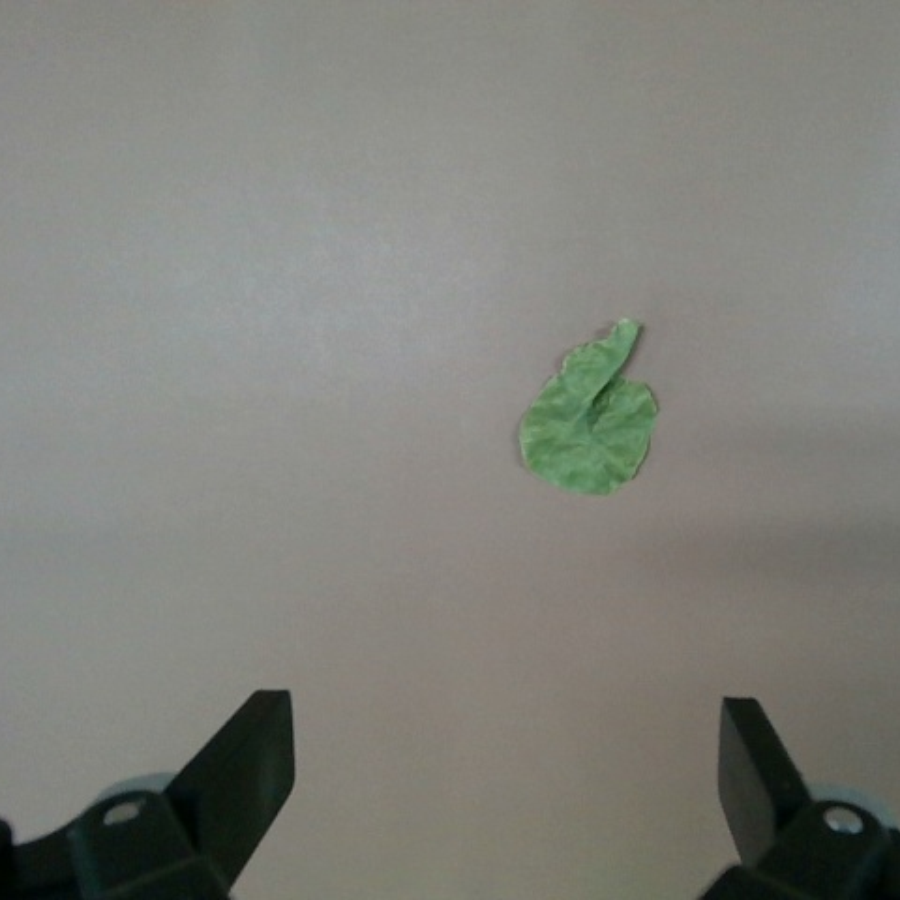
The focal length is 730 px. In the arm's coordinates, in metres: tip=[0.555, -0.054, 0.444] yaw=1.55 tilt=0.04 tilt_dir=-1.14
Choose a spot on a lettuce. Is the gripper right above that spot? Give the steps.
Lettuce: at (589, 419)
Where the gripper would land: (563, 474)
Gap right in the picture ≈ 0.022 m
Gap up in the picture ≈ 0.046 m
Picture right, in the arm's axes = (cos(yaw), sin(yaw)) = (cos(1.55), sin(1.55)) = (0.021, 1.000)
Picture up, in the arm's axes = (-sin(yaw), cos(yaw)) = (-1.000, 0.021)
Move = gap right × picture right + gap up × picture up = 0.022 × (0.021, 1.000) + 0.046 × (-1.000, 0.021) = (-0.046, 0.023) m
New position = tip + move = (0.555, -0.054) + (-0.046, 0.023) = (0.509, -0.031) m
Distance to move = √((-0.046)² + 0.023²) = 0.051 m
Lined up (within 0.02 m)? 0.051 ≥ 0.02, so no
